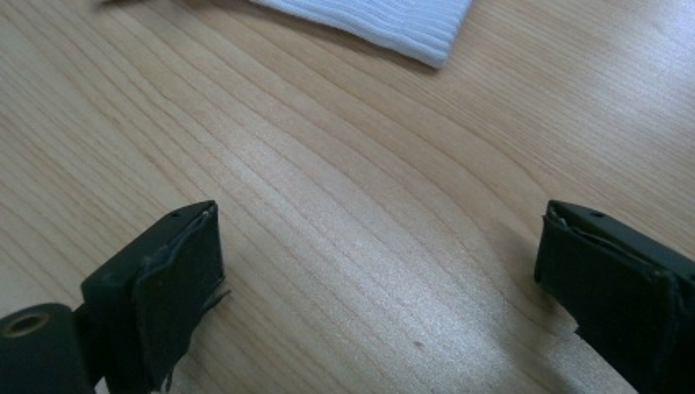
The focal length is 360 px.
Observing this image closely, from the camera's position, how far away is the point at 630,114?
0.414 ft

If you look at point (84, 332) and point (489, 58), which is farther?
point (489, 58)

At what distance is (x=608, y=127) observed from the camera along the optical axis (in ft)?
0.406

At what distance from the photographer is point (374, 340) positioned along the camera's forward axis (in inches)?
3.66

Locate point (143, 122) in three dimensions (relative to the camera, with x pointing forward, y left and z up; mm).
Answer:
(127, 73, 27)

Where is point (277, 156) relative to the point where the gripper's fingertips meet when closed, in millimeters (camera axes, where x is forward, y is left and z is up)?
(7, 32, 20)

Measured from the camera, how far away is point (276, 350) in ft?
0.303

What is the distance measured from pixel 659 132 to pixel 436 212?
0.283 ft

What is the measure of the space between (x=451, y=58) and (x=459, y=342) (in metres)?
0.104

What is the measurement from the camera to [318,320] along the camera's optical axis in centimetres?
9.5

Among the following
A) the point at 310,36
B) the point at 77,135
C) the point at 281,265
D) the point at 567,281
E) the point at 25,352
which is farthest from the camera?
the point at 310,36

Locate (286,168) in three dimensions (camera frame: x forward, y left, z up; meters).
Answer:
(0.117, 0.020, 0.009)

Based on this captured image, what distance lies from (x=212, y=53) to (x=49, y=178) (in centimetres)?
7.2

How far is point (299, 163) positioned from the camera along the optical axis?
0.388 feet

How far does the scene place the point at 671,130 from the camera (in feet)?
0.403

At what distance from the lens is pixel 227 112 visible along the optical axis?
0.129 metres

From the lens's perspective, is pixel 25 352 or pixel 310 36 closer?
pixel 25 352

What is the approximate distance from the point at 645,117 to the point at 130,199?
17.8 cm

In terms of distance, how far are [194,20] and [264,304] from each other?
0.412 ft

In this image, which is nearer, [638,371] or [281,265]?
[638,371]

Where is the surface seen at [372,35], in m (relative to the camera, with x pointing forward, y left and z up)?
(0.140, -0.010, 0.064)

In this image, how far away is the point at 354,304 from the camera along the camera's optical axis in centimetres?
9.7

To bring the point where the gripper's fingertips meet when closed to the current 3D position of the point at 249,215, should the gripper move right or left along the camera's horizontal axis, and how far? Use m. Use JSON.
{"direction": "left", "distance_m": 0.039}

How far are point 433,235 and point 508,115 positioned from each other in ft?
0.182

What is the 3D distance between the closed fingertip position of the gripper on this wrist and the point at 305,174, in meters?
0.026

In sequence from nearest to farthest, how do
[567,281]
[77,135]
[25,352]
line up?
[25,352] < [567,281] < [77,135]

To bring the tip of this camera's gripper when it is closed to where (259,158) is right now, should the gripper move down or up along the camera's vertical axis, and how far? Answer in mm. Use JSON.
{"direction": "up", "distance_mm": 19}
